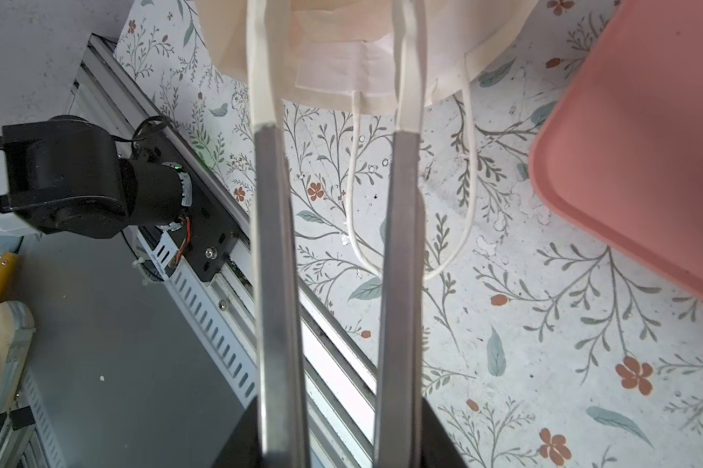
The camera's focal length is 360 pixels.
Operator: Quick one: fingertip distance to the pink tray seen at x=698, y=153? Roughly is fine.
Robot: The pink tray seen at x=698, y=153 lies roughly 0.23 m from the fingertips.
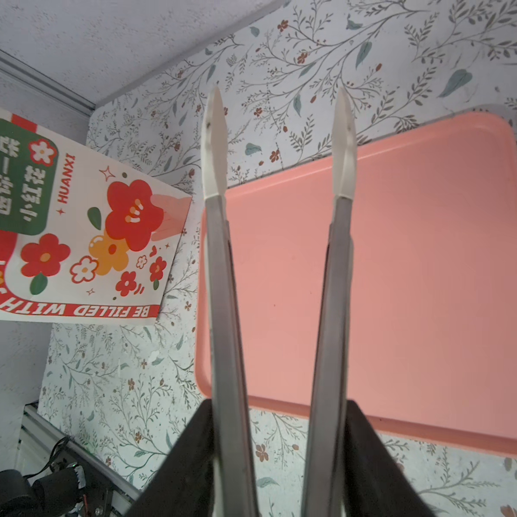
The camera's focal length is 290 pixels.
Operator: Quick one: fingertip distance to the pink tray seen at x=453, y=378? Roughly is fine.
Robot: The pink tray seen at x=453, y=378 lies roughly 0.22 m from the fingertips.
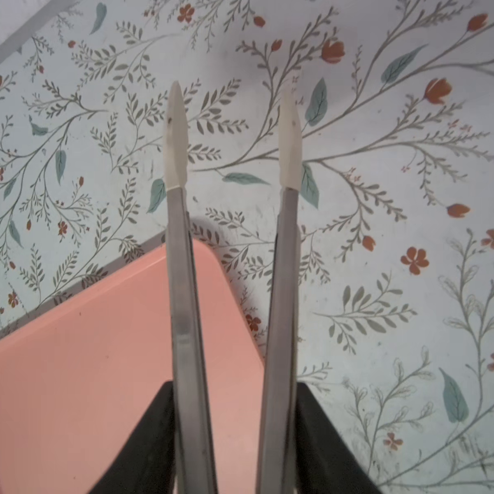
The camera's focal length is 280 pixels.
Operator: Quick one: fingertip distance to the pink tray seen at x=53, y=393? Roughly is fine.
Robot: The pink tray seen at x=53, y=393 lies roughly 0.30 m from the fingertips.
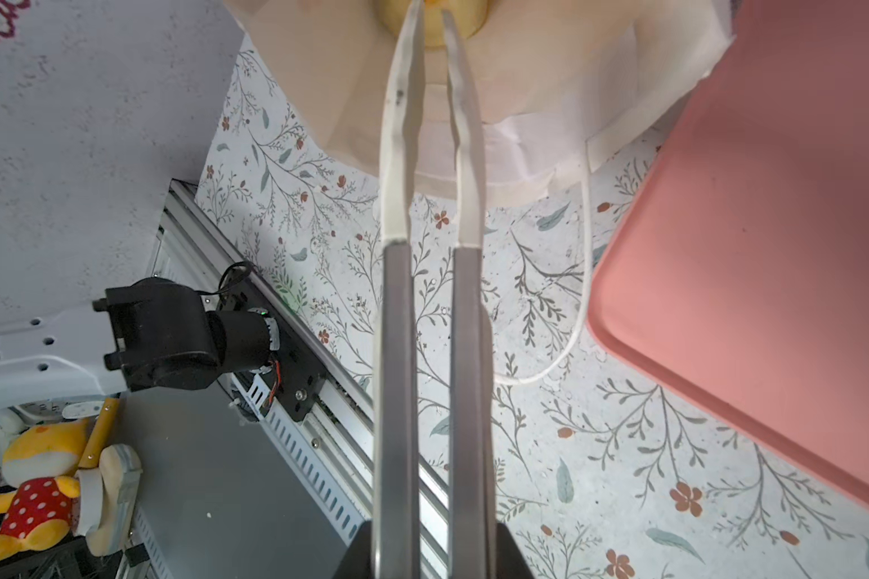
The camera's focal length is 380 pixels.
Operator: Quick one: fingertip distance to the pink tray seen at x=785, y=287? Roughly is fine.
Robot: The pink tray seen at x=785, y=287 lies roughly 0.23 m from the fingertips.
